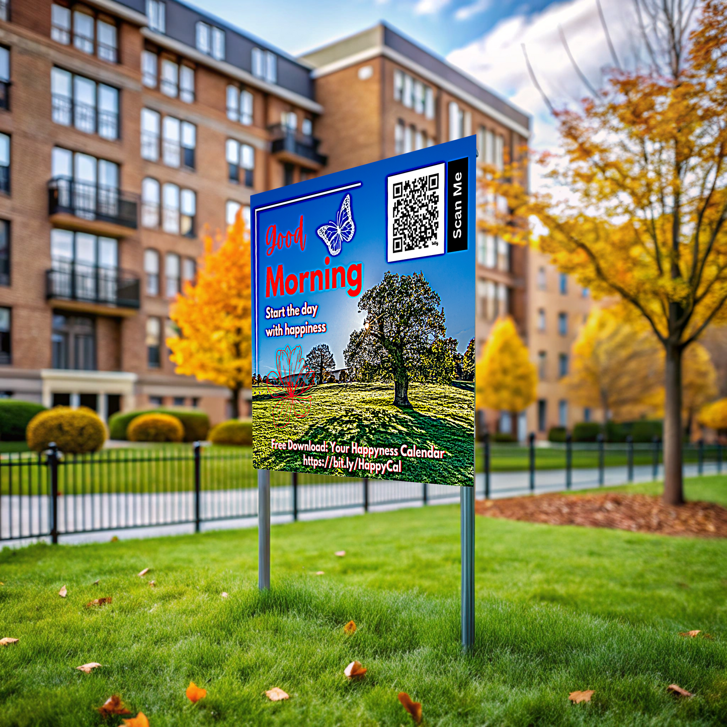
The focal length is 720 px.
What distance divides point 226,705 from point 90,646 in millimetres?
1271

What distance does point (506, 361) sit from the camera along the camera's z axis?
129 ft

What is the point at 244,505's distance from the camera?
14.3m

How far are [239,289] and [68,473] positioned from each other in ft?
34.1

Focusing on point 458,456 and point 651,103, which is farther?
point 651,103

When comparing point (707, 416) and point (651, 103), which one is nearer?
point (651, 103)

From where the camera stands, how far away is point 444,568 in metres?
7.53

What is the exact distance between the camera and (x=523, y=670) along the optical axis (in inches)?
164

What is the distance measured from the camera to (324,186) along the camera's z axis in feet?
17.1

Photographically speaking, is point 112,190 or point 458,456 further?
point 112,190

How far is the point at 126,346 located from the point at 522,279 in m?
29.4

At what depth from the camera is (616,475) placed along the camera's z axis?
2327cm

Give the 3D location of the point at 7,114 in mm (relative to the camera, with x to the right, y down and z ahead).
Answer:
(-13866, -9694, 28203)

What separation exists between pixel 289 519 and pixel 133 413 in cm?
1633

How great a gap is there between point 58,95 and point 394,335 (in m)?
30.7

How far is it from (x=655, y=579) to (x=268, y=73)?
3910 cm

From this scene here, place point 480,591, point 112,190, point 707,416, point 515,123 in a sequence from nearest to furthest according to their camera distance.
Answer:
point 480,591 → point 112,190 → point 707,416 → point 515,123

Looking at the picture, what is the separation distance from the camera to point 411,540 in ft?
31.3

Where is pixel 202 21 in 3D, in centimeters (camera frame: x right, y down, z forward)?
(-833, -1769, 3747)

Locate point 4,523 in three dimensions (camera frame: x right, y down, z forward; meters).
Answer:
(-5.84, 2.61, 11.80)

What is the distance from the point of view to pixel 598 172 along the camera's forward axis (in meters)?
13.2

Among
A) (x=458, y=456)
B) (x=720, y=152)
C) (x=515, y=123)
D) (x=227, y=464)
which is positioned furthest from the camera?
(x=515, y=123)

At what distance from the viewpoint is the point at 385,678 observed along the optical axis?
396 centimetres
